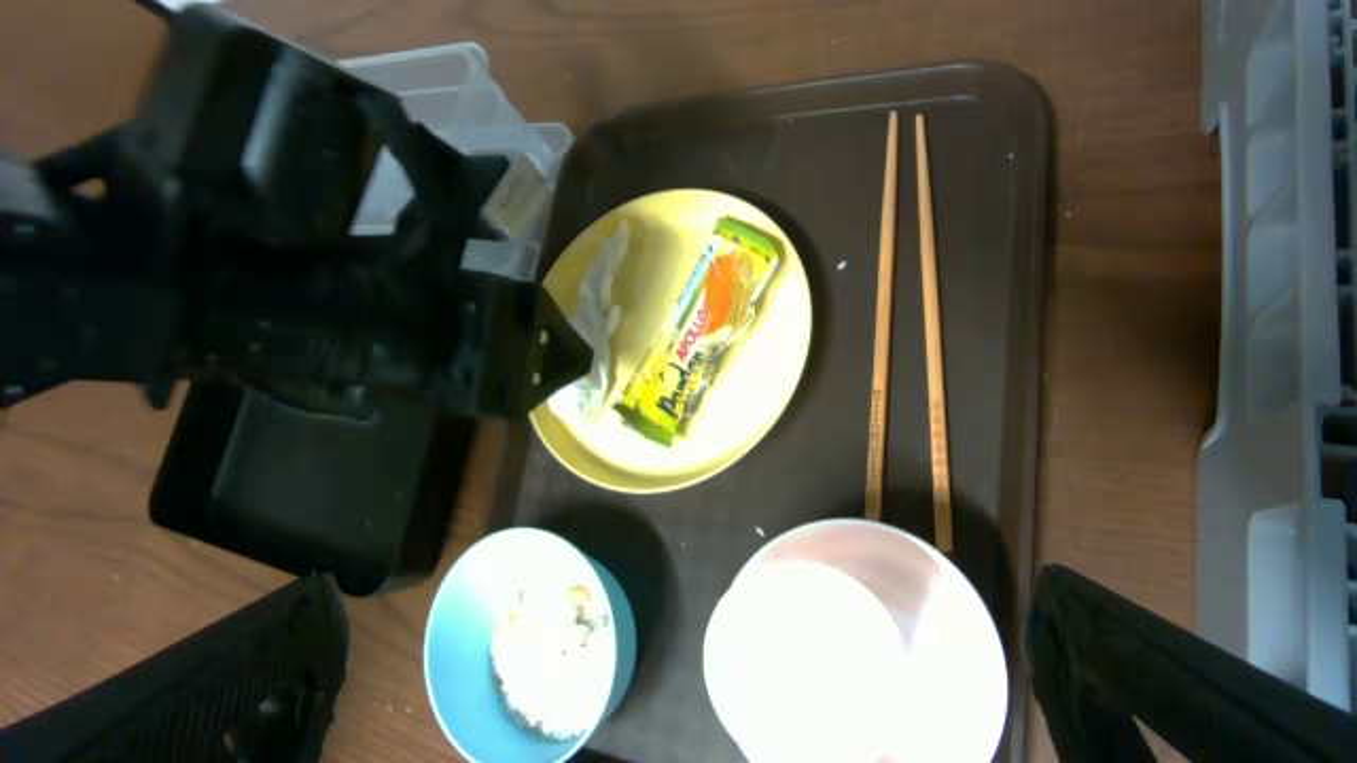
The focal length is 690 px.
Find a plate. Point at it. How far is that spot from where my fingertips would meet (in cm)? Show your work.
Where the fingertips would meet: pixel (670, 631), depth ~ 9.5 cm
Plate: pixel (605, 452), depth ~ 41.2 cm
Forward = object depth - fingertip depth = 41.2 - 9.5 = 31.7 cm
Right of the fingertips ~ -4.0 cm
Down from the fingertips ~ 0.9 cm
Total distance = sqrt(forward**2 + right**2 + down**2) = sqrt(31.7**2 + (-4.0)**2 + 0.9**2) = 32.0 cm
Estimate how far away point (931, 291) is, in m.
0.355
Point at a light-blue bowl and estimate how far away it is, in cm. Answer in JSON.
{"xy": [520, 558], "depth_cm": 38.9}
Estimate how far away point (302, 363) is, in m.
0.268
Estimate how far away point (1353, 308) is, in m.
0.208
